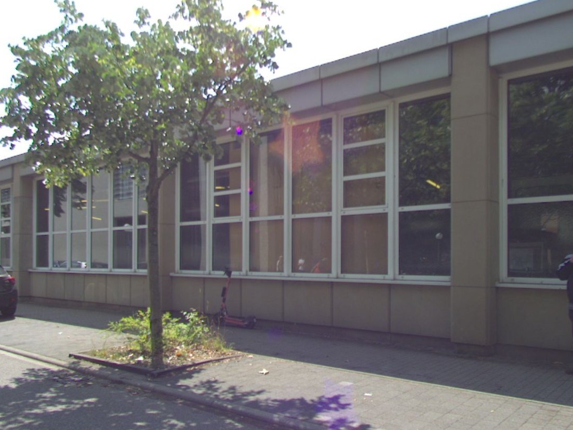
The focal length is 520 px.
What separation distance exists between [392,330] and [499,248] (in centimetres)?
220

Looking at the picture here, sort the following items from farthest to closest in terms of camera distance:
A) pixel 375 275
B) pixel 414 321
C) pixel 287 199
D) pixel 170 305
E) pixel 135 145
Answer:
pixel 170 305
pixel 287 199
pixel 375 275
pixel 414 321
pixel 135 145

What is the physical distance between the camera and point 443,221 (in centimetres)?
1305

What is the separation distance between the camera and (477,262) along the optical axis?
7.78 metres

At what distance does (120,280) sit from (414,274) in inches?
313

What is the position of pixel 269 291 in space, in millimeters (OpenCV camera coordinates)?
(-351, 1522, 10631)

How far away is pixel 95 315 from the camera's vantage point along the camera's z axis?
14.0 m

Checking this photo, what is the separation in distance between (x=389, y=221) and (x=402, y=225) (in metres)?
0.26

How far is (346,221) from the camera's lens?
996 centimetres

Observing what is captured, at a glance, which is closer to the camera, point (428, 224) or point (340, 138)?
point (340, 138)

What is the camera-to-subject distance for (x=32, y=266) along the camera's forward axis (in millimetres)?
17479

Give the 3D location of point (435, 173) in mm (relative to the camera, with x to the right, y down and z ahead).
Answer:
(3197, -850, 11589)

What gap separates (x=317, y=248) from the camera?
10.3 metres

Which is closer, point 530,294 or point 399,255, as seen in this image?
point 530,294

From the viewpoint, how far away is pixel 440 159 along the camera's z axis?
1134 centimetres

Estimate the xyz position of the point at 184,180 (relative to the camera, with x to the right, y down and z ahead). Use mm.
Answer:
(-2624, -857, 13413)

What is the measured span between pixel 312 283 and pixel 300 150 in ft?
8.80

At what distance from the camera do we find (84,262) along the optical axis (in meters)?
17.3

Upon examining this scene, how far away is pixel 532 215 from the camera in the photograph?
7.92m

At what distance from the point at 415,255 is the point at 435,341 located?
2949 millimetres

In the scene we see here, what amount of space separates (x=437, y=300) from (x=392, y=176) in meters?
2.21

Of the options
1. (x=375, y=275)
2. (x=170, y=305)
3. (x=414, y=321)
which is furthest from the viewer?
(x=170, y=305)

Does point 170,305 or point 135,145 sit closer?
point 135,145
